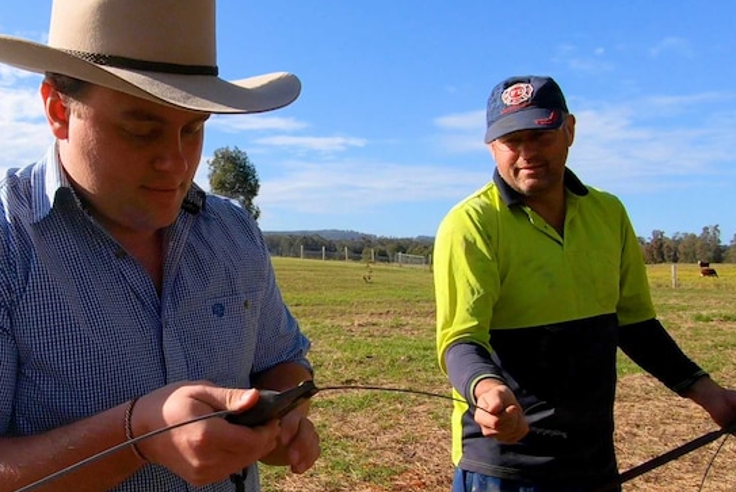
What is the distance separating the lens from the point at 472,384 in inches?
91.2

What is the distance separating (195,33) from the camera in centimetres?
156

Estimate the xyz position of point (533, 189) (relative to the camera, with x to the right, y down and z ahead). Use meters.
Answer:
(0.62, -0.21, 2.73)

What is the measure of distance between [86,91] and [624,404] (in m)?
7.93

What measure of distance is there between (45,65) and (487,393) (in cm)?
157

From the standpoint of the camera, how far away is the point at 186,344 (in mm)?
1587

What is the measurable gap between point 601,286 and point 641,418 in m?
5.50

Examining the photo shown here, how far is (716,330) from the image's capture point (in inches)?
591

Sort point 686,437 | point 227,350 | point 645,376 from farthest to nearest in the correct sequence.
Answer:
1. point 645,376
2. point 686,437
3. point 227,350

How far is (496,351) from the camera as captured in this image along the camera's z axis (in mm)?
2647

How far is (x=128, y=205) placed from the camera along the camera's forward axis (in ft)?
4.92

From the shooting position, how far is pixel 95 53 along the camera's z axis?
1419 mm

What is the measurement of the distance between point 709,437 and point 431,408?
5.01 metres

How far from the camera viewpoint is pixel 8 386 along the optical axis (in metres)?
1.29

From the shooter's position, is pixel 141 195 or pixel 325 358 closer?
pixel 141 195

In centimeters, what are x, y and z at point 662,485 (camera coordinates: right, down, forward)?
(223, 183, 551)

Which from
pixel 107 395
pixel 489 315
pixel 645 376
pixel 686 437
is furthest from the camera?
pixel 645 376

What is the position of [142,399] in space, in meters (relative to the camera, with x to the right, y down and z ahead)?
(-0.41, 0.28, 1.26)

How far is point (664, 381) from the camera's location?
3.05 meters

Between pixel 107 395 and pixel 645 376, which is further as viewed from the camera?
pixel 645 376

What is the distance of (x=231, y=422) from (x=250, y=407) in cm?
4

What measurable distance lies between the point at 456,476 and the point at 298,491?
2.72m

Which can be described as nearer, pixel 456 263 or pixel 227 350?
pixel 227 350
